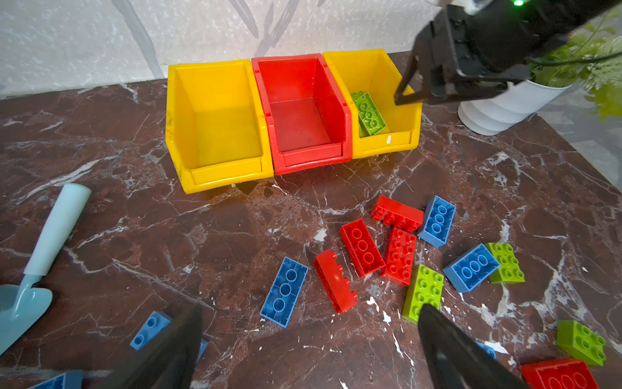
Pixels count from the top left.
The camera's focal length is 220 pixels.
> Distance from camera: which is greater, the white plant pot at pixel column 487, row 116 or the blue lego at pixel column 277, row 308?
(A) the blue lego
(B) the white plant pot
(B)
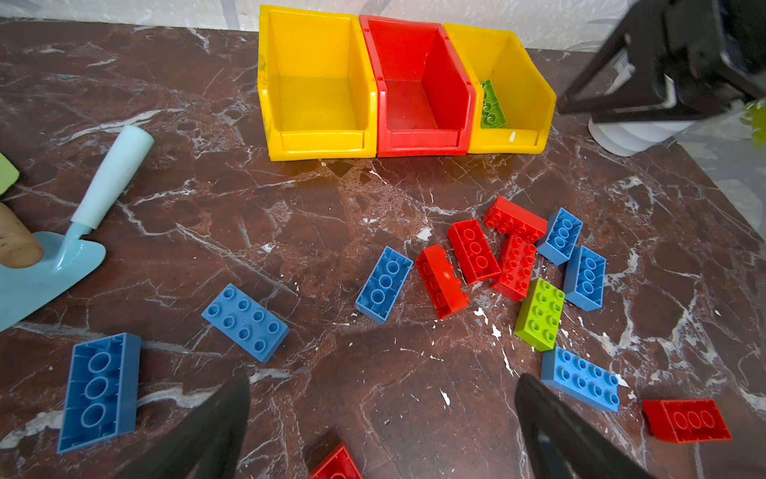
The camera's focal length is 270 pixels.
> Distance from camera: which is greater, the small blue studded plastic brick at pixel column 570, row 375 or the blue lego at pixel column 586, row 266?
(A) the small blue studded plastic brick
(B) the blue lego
(B)
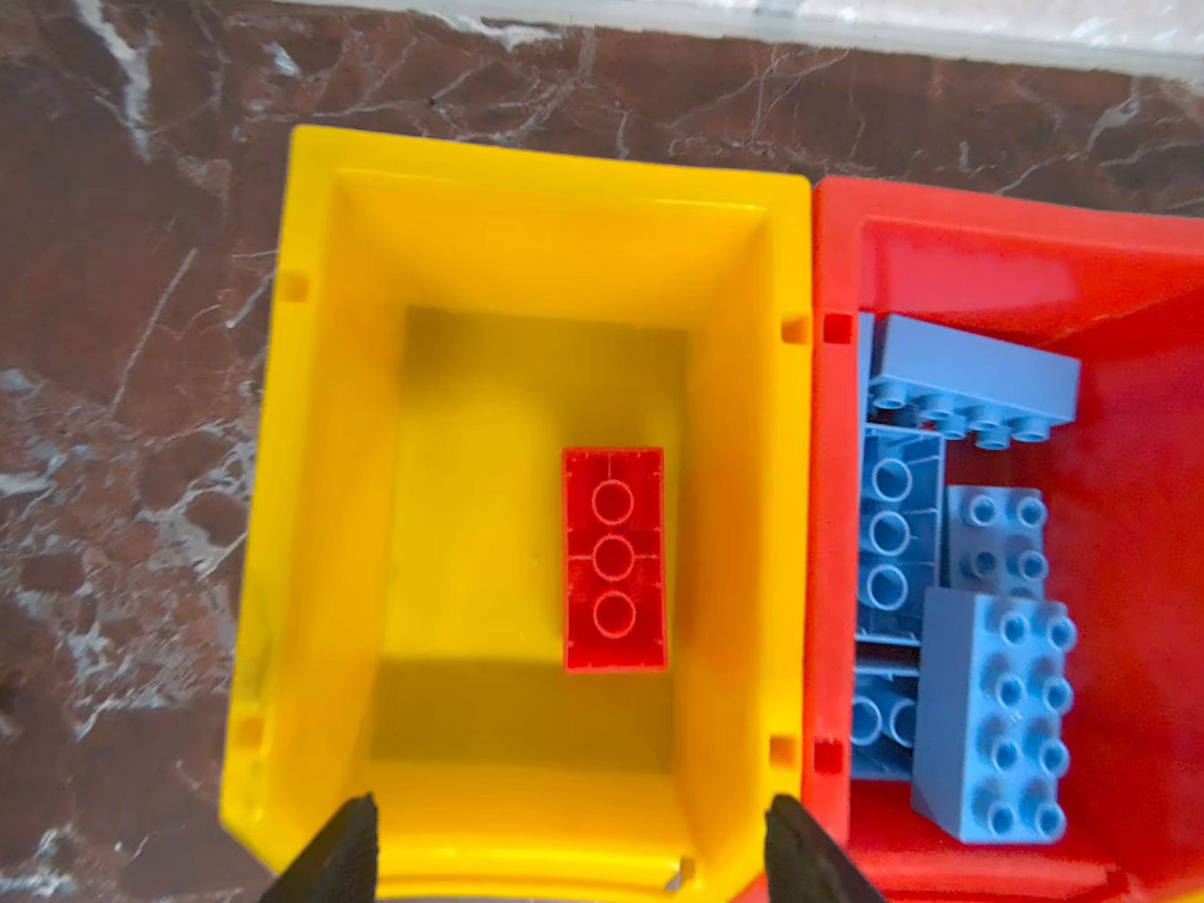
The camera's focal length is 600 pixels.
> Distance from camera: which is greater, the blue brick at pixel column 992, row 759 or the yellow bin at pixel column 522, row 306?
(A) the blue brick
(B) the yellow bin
(B)
